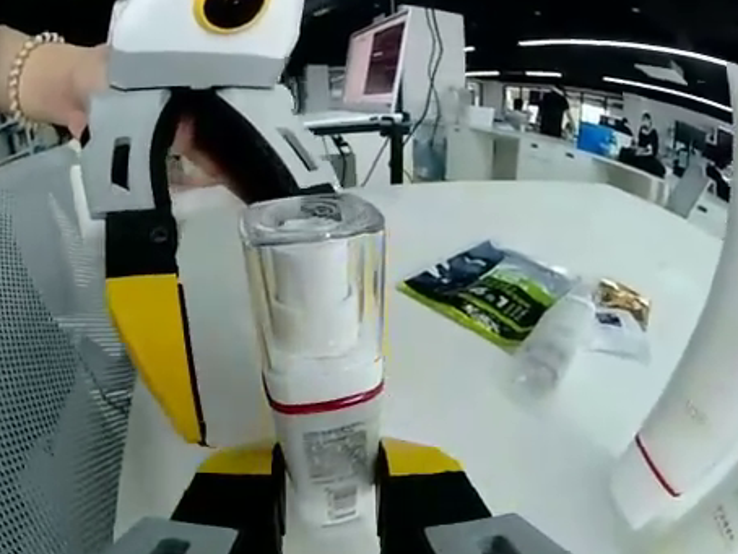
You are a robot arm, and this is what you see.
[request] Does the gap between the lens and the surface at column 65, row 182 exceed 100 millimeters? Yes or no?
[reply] Yes.
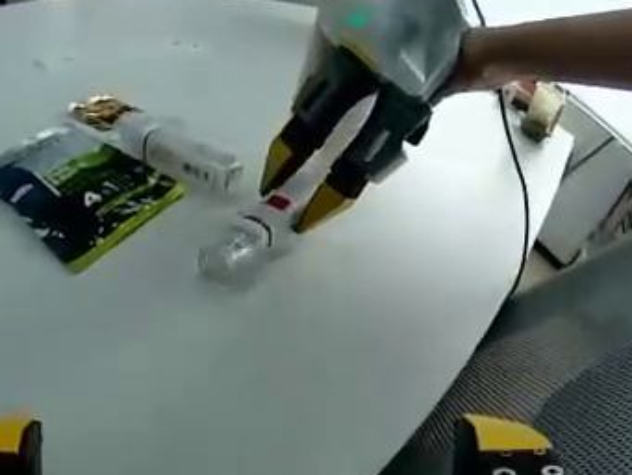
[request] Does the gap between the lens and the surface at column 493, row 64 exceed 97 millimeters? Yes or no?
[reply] Yes.
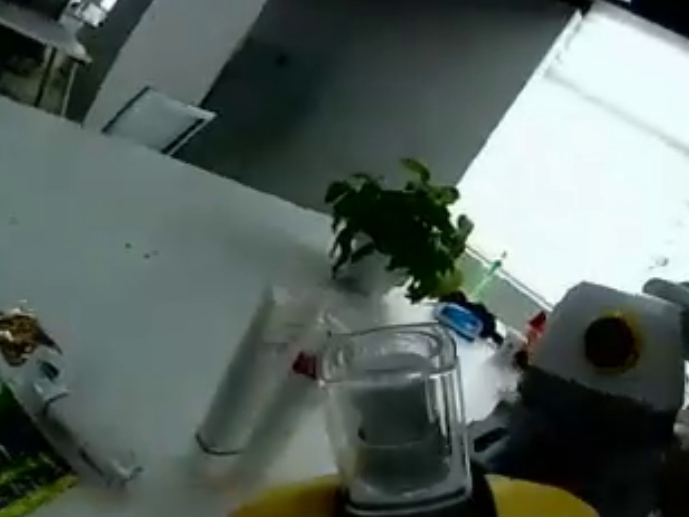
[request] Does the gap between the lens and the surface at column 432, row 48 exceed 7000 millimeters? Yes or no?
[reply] No.
